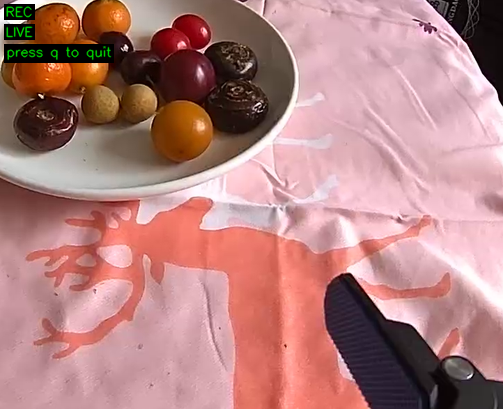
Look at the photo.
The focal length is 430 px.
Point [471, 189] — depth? approximately 0.292 m
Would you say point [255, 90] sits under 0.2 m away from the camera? no
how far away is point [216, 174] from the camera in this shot approximately 0.226 m
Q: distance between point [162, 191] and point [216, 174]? approximately 0.031 m
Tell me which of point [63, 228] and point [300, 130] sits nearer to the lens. point [63, 228]
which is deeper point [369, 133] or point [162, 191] point [369, 133]
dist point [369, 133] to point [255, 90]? approximately 0.094 m
